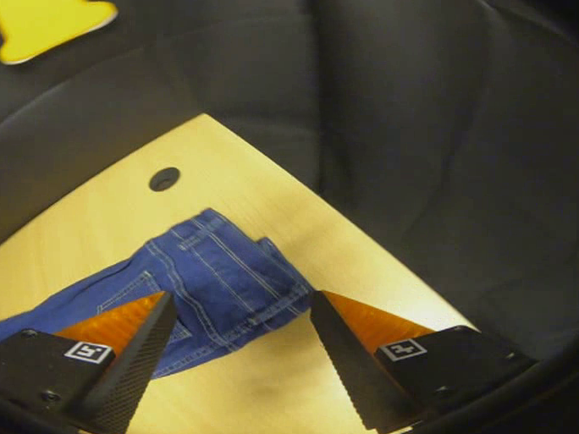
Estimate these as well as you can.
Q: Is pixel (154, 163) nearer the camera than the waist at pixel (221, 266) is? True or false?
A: False.
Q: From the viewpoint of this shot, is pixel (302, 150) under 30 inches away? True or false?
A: True.
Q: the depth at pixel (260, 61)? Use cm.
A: 35.6 centimetres.
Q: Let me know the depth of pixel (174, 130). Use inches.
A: 15.3 inches.
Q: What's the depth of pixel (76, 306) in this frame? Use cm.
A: 23.1 centimetres.
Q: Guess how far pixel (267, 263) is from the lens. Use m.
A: 0.249 metres.
